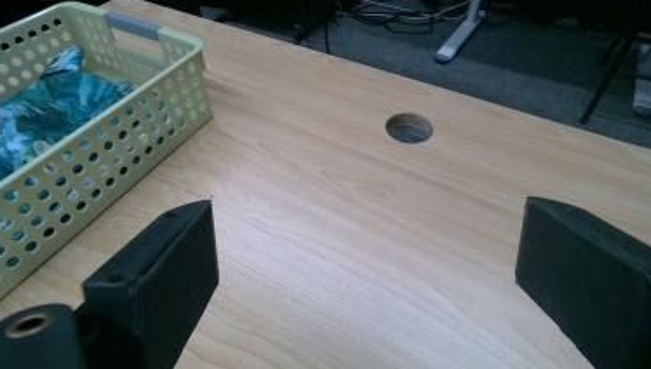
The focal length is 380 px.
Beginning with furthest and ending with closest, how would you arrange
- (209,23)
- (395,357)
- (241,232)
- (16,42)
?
(209,23) > (16,42) > (241,232) > (395,357)

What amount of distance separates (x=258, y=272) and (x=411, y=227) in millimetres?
132

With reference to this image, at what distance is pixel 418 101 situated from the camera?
43.0 centimetres

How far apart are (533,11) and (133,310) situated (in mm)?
2313

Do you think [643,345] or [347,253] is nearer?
[643,345]

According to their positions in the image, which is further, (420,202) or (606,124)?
(606,124)

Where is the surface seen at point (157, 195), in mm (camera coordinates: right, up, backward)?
(-154, -11, -349)

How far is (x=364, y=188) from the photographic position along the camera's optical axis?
1.142 feet

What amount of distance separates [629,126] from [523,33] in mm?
695

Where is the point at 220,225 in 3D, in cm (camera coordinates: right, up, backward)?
(-9.0, -3.5, -32.6)

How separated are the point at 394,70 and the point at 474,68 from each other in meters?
0.34

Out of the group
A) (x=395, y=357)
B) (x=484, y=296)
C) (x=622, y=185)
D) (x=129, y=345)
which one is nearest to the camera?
(x=129, y=345)

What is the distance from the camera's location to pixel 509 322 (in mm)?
264

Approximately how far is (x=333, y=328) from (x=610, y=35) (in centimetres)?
217.1

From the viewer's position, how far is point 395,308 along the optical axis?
0.27 metres

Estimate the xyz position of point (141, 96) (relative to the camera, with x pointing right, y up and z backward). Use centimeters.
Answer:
(-15.4, 7.4, -32.1)

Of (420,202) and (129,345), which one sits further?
(420,202)

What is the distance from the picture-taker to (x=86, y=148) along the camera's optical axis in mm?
296

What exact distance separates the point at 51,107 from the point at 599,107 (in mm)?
1710

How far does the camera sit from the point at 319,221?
32.5cm

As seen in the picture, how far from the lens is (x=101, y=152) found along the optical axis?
0.31 meters

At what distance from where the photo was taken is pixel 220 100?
44.1 centimetres

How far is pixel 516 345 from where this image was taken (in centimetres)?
25.3
